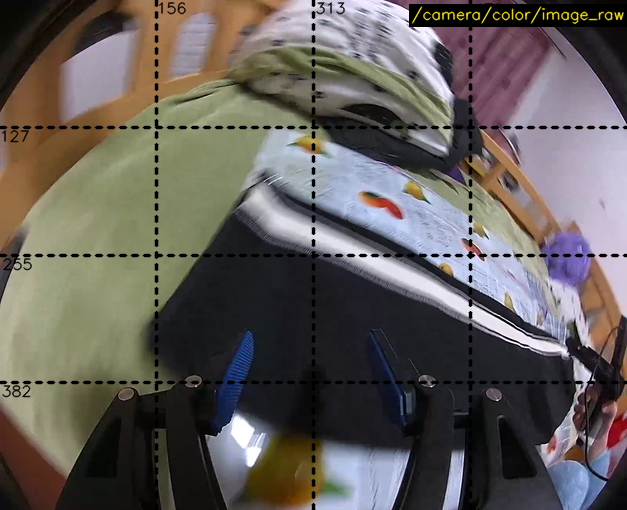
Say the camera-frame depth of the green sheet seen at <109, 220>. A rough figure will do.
roughly 17 cm
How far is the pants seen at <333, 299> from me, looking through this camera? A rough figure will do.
roughly 21 cm
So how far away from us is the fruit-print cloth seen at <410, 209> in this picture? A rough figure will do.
roughly 41 cm
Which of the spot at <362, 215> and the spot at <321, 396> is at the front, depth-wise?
the spot at <321, 396>
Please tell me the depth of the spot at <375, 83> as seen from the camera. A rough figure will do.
roughly 40 cm
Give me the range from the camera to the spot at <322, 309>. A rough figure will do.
roughly 20 cm
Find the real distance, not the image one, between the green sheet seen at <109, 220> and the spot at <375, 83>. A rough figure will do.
roughly 56 cm
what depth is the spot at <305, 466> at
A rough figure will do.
roughly 13 cm
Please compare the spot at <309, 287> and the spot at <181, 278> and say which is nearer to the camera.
the spot at <181, 278>
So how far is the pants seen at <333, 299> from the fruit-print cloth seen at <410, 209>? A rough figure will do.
roughly 29 cm
